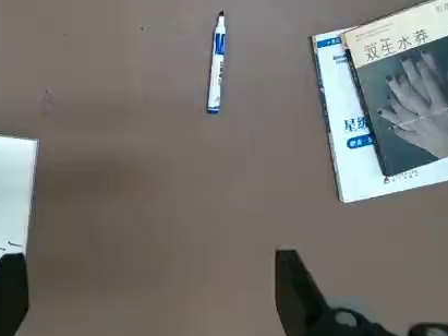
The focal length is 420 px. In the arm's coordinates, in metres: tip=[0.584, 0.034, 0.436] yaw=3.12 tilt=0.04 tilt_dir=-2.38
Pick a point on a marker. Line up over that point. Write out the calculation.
Marker: at (218, 37)
Spot straight below the gripper: (164, 117)
Error right in the image ≈ 0.074 m
Error up in the image ≈ 0.108 m
Image right, in the arm's axes = (cos(yaw), sin(yaw)) = (cos(3.12), sin(3.12)) = (-1.000, 0.022)
Image up, in the arm's axes = (-sin(yaw), cos(yaw)) = (-0.022, -1.000)
Move = error right × image right + error up × image up = 0.074 × (-1.000, 0.022) + 0.108 × (-0.022, -1.000) = (-0.076, -0.106) m
Target = tip + move = (0.584, 0.034) + (-0.076, -0.106) = (0.508, -0.072) m
Distance to move = √((-0.076)² + (-0.106)²) = 0.130 m
Lined up before moving (within 0.02 m)? 0.130 ≥ 0.02, so no
